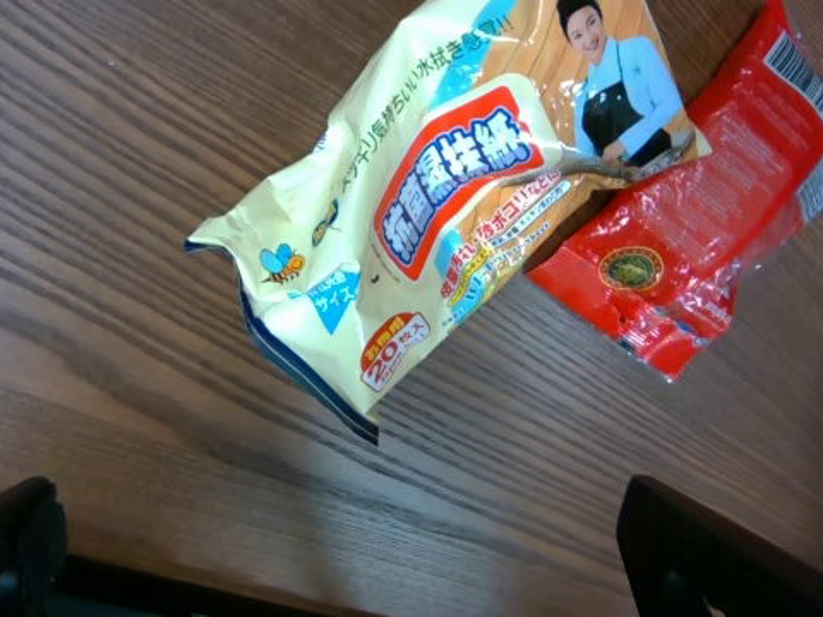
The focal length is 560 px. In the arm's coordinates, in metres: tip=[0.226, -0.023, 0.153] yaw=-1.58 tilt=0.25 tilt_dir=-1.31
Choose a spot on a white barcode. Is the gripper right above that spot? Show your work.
White barcode: at (784, 60)
Going straight down, the gripper lands at: (260, 275)
Error right in the image ≈ 0.238 m
Error up in the image ≈ 0.079 m
Image right, in the arm's axes = (cos(yaw), sin(yaw)) = (cos(-1.58), sin(-1.58)) = (-0.009, -1.000)
Image up, in the arm's axes = (-sin(yaw), cos(yaw)) = (1.000, -0.009)
Move = error right × image right + error up × image up = 0.238 × (-0.009, -1.000) + 0.079 × (1.000, -0.009) = (0.077, -0.239) m
Goal = tip + move = (0.226, -0.023) + (0.077, -0.239) = (0.303, -0.262) m
Distance to move = √(0.077² + (-0.239)²) = 0.251 m
Lined up (within 0.02 m)? 0.251 ≥ 0.02, so no
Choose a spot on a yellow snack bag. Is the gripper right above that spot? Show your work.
Yellow snack bag: at (510, 110)
Going straight down, the gripper lands at: (260, 275)
Error right in the image ≈ 0.097 m
Error up in the image ≈ 0.058 m
Image right, in the arm's axes = (cos(yaw), sin(yaw)) = (cos(-1.58), sin(-1.58)) = (-0.009, -1.000)
Image up, in the arm's axes = (-sin(yaw), cos(yaw)) = (1.000, -0.009)
Move = error right × image right + error up × image up = 0.097 × (-0.009, -1.000) + 0.058 × (1.000, -0.009) = (0.057, -0.098) m
Goal = tip + move = (0.226, -0.023) + (0.057, -0.098) = (0.283, -0.121) m
Distance to move = √(0.057² + (-0.098)²) = 0.113 m
Lined up (within 0.02 m)? 0.113 ≥ 0.02, so no
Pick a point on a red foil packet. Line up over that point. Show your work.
Red foil packet: at (652, 264)
Going straight down, the gripper lands at: (260, 275)
Error right in the image ≈ 0.189 m
Error up in the image ≈ -0.012 m
Image right, in the arm's axes = (cos(yaw), sin(yaw)) = (cos(-1.58), sin(-1.58)) = (-0.009, -1.000)
Image up, in the arm's axes = (-sin(yaw), cos(yaw)) = (1.000, -0.009)
Move = error right × image right + error up × image up = 0.189 × (-0.009, -1.000) + (-0.012) × (1.000, -0.009) = (-0.014, -0.189) m
Goal = tip + move = (0.226, -0.023) + (-0.014, -0.189) = (0.212, -0.212) m
Distance to move = √((-0.014)² + (-0.189)²) = 0.190 m
Lined up before moving (within 0.02 m)? 0.190 ≥ 0.02, so no
